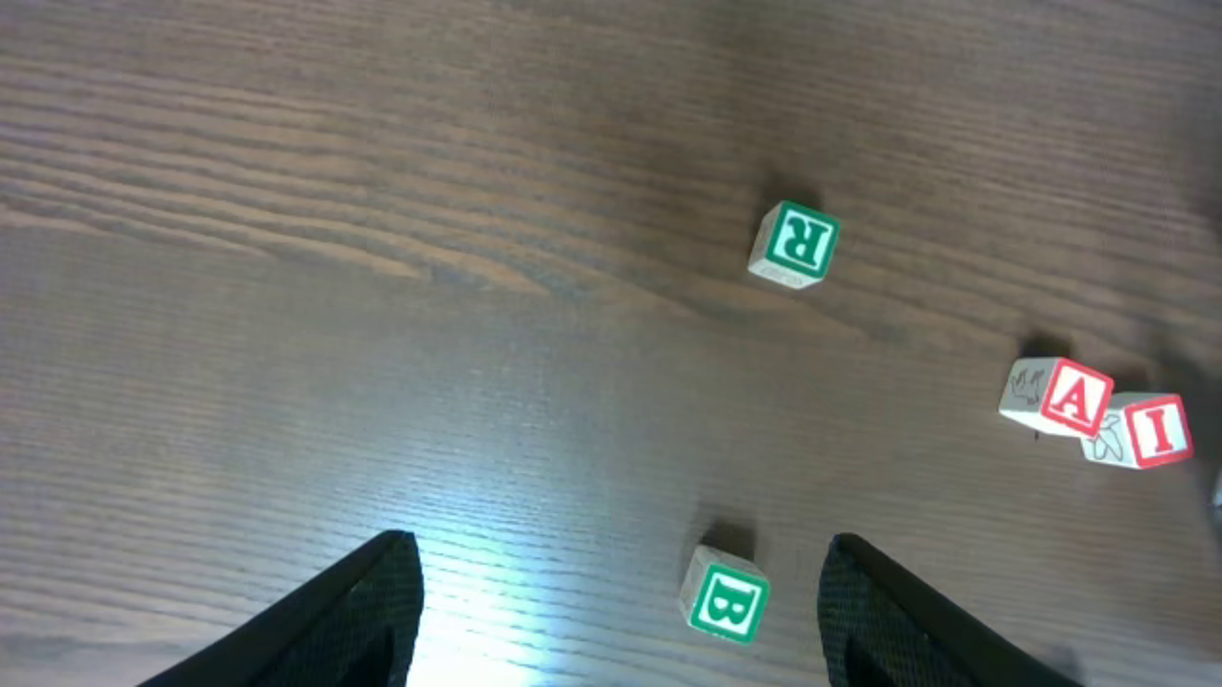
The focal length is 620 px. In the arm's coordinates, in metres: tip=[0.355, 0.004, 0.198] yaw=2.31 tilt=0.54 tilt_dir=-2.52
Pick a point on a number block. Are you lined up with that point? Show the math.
Number block: at (1058, 392)
Where the gripper would land: (584, 447)
Offset right in the image ≈ 0.219 m
Offset up in the image ≈ 0.028 m
Image right, in the arm's axes = (cos(yaw), sin(yaw)) = (cos(2.31), sin(2.31)) = (-0.674, 0.739)
Image up, in the arm's axes = (-sin(yaw), cos(yaw)) = (-0.739, -0.674)
Move = offset right · image right + offset up · image up = 0.219 · (-0.674, 0.739) + 0.028 · (-0.739, -0.674) = (-0.168, 0.143) m
Target = tip + move = (0.355, 0.004) + (-0.168, 0.143) = (0.187, 0.147) m
Length of the move = √((-0.168)² + 0.143²) = 0.221 m
Lined up (within 0.02 m)? 0.221 ≥ 0.02, so no
